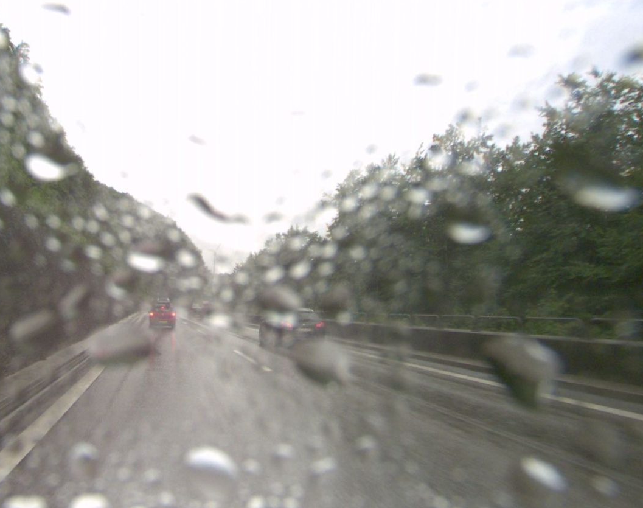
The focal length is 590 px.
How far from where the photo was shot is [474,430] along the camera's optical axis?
7.68m

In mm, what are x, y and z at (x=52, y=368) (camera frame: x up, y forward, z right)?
(-2284, 10939, -5394)

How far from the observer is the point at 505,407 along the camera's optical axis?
8834mm

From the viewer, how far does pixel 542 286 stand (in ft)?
114

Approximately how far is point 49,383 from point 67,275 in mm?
12520

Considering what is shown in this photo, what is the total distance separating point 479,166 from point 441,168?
275 centimetres

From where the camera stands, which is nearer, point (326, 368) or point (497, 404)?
point (497, 404)

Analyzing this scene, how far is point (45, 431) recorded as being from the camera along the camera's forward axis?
6.41m

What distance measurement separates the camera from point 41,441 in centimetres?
584

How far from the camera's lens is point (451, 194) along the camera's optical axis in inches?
1992

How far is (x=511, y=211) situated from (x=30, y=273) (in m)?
34.2

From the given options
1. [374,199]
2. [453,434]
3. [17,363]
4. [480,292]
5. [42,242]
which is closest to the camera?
[453,434]

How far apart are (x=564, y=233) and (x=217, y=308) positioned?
49284 millimetres

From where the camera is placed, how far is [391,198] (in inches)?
2448

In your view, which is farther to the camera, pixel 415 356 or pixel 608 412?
pixel 415 356

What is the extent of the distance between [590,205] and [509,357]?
2038 cm

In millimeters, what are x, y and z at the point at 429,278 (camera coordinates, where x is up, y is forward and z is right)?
(-2163, 53046, 8391)

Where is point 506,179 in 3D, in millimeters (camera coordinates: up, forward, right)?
(4422, 41779, 10915)

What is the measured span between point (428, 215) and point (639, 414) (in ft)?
144

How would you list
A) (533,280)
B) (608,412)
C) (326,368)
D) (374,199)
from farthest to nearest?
(374,199), (533,280), (326,368), (608,412)

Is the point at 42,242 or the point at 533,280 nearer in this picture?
the point at 42,242

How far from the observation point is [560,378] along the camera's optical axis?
12240 mm

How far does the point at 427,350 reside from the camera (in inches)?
752
